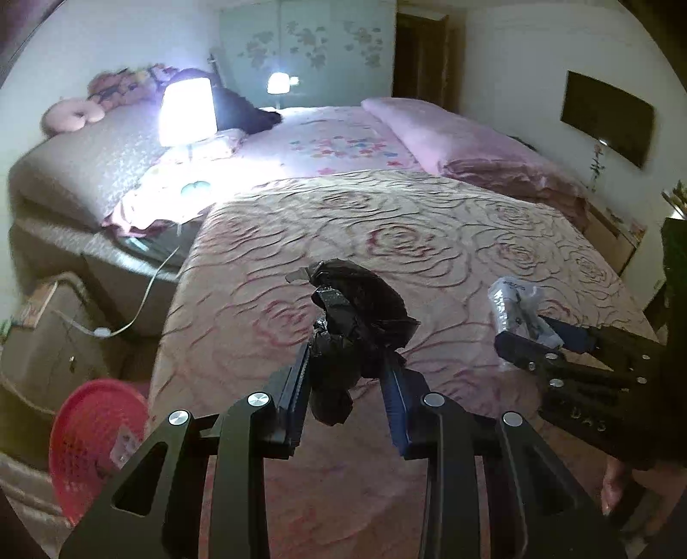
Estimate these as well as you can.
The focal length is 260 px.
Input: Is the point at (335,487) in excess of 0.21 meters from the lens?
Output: no
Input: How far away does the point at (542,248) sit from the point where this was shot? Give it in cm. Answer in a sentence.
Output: The depth of the point at (542,248) is 28.2 centimeters.
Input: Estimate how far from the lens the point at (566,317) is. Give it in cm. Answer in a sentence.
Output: The distance from the camera to the point at (566,317) is 20.1 centimeters.
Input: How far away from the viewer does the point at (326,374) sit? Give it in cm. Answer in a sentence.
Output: The range from the camera to the point at (326,374) is 11.0 centimeters.
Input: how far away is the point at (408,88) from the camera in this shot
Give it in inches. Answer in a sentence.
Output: Seen from the camera, the point at (408,88) lies at a depth of 124.9 inches.
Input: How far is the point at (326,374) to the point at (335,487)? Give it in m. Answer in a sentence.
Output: The distance separating the point at (326,374) and the point at (335,487) is roughly 0.069 meters.
